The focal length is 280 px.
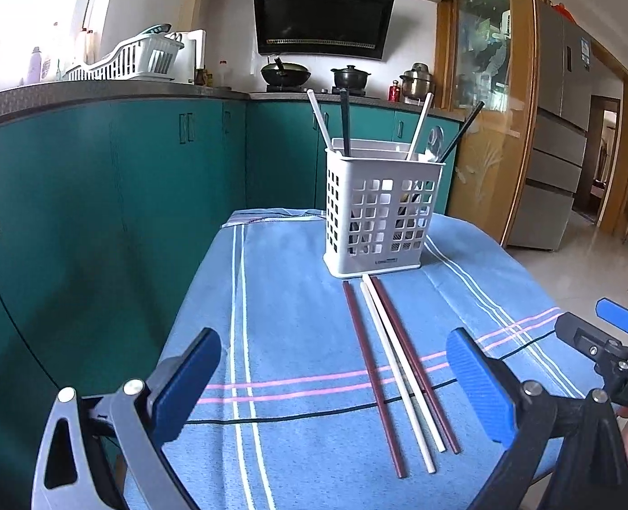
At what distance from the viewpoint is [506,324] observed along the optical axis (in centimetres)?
27.5

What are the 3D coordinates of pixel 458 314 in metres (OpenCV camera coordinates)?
(0.175, 0.074, 0.300)

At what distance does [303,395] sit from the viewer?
8.16 inches

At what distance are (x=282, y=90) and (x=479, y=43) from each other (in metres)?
1.253

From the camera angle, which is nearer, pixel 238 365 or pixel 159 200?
pixel 238 365

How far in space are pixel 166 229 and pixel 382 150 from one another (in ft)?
2.223

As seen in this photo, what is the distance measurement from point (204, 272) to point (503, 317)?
1.310 feet

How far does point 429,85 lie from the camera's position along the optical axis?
1.536m

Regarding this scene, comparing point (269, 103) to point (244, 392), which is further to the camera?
point (269, 103)

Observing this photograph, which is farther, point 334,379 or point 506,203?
point 506,203

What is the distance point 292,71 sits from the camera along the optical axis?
1.398 meters

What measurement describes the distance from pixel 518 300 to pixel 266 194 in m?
1.513

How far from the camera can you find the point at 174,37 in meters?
0.616

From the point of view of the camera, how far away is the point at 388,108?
4.457 ft

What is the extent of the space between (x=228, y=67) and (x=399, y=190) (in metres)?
1.678

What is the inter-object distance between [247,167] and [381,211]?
4.596 feet

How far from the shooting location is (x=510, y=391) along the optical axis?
0.190 ft

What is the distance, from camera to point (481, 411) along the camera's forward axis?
0.221ft

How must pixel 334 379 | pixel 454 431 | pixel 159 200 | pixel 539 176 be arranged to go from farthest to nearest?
pixel 539 176
pixel 159 200
pixel 334 379
pixel 454 431

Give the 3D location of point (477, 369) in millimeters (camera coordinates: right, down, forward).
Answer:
(54, 39, 76)

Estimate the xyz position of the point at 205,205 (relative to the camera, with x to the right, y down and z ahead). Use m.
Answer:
(-0.438, -0.198, 1.050)

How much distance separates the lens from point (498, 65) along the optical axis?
923 millimetres

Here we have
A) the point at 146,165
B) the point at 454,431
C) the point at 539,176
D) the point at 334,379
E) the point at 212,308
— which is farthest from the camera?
the point at 539,176
